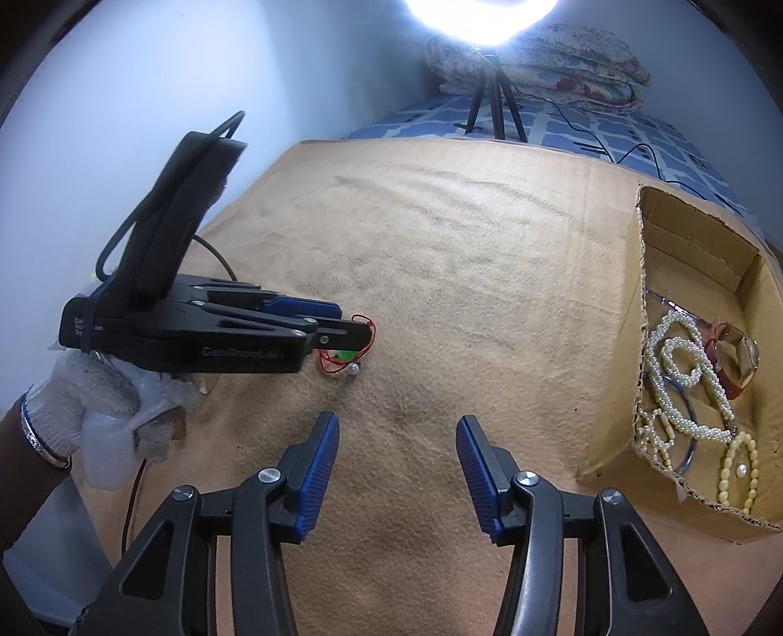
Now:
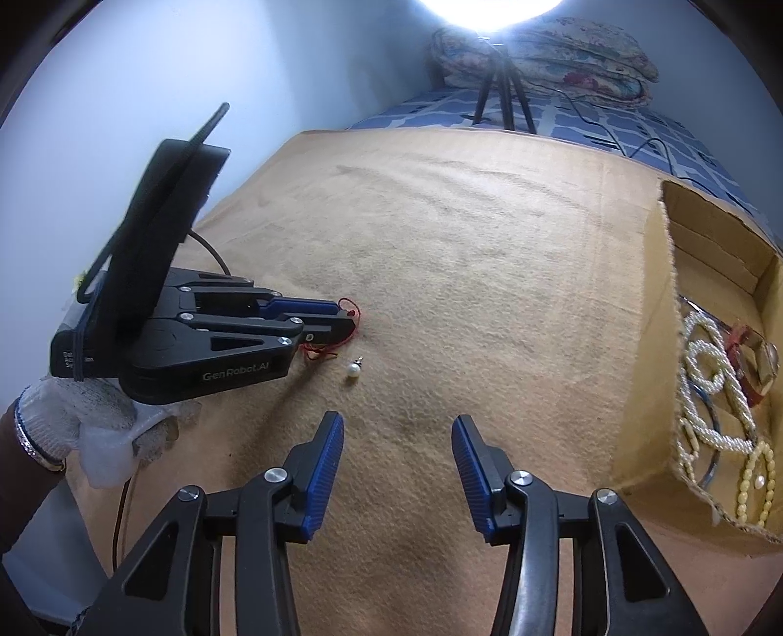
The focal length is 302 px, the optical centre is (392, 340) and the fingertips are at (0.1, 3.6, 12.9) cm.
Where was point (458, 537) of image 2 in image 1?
[447, 515]
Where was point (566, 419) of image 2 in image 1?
[545, 410]
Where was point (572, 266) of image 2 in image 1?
[554, 271]
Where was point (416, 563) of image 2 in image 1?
[409, 540]
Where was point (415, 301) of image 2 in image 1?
[407, 305]
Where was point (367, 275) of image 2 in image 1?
[364, 281]
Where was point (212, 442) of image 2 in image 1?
[222, 437]
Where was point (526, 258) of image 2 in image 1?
[510, 264]
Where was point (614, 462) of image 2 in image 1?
[590, 448]
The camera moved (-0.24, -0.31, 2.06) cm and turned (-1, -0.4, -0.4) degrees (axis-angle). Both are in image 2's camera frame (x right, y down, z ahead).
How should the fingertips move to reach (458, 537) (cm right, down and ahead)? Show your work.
In image 1: (447, 515)
Lens distortion: too large to triangulate
Estimated depth ~ 11.8 cm
Right of the camera ~ 3.1 cm
Down from the camera ~ 9.3 cm
From the fingertips = (right, down, depth) - fingertips = (3.1, 9.3, 11.8) - (0.1, 3.6, 12.9) = (3.0, 5.7, -1.1) cm
If I closed now, would that point be between the fingertips? no
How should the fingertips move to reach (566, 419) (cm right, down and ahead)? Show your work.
In image 1: (545, 410)
Lens distortion: too large to triangulate
Estimated depth ~ 13.8 cm
Right of the camera ~ 9.3 cm
Down from the camera ~ 4.2 cm
From the fingertips = (right, down, depth) - fingertips = (9.3, 4.2, 13.8) - (0.1, 3.6, 12.9) = (9.2, 0.6, 0.9) cm
If I closed now, would that point be between the fingertips? no
